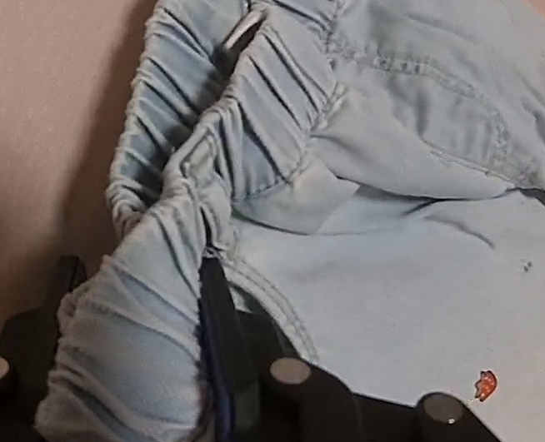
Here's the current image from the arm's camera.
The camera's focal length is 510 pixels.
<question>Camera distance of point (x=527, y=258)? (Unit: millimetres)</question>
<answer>222 millimetres</answer>
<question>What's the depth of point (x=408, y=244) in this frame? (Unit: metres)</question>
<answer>0.177 metres</answer>
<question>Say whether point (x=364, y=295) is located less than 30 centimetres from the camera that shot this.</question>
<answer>yes</answer>
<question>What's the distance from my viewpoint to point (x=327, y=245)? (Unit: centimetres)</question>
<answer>15.9 centimetres</answer>
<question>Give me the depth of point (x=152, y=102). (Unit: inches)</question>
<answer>4.9 inches</answer>
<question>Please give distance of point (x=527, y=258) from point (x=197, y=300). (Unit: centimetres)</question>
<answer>18.5 centimetres</answer>
